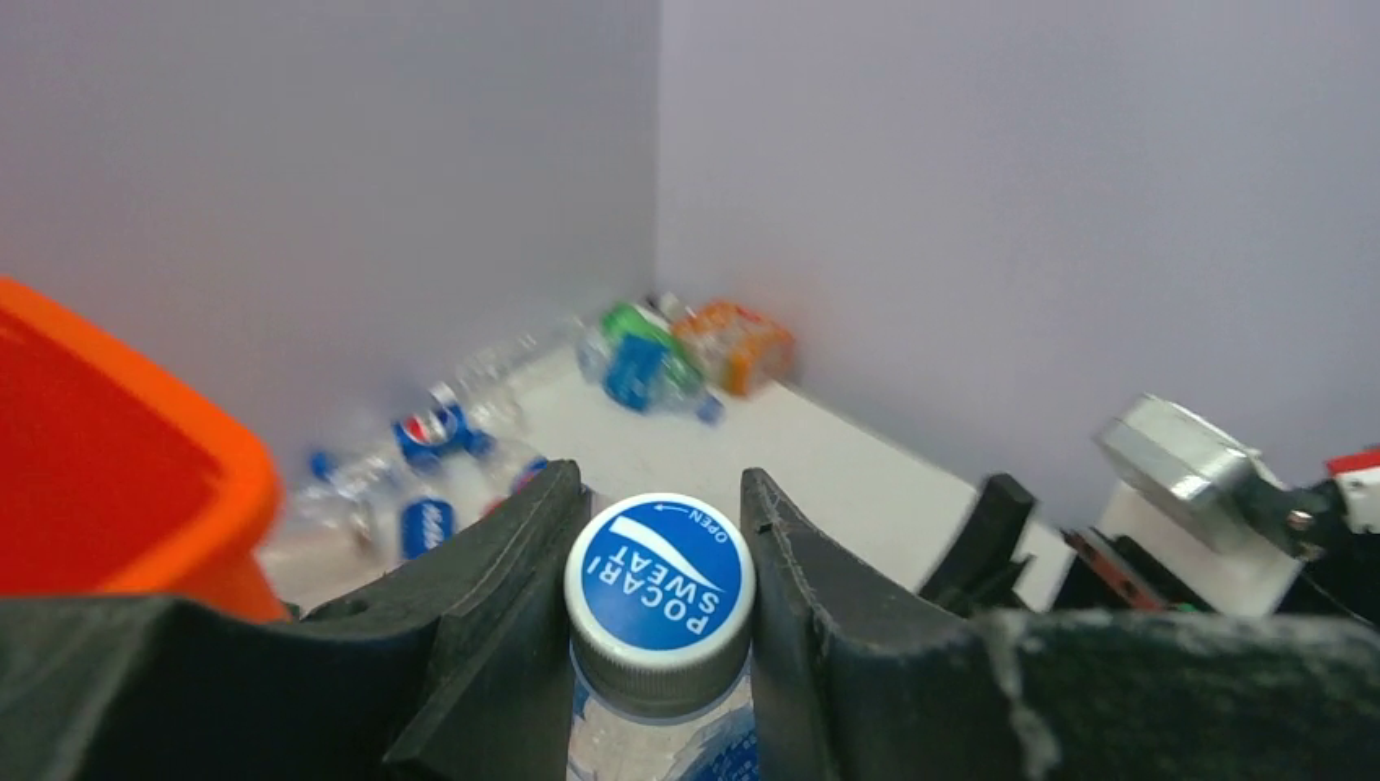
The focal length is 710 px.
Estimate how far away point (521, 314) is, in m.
0.916
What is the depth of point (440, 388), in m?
0.859
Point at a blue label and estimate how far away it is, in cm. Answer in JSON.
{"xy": [663, 568], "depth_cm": 10.2}
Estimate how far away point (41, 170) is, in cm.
49.2
